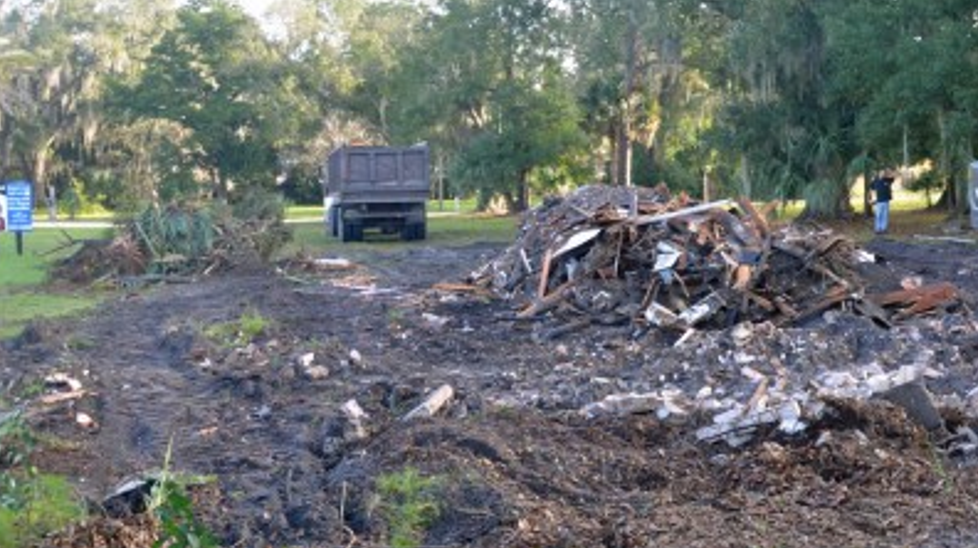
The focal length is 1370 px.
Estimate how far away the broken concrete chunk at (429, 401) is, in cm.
939.1
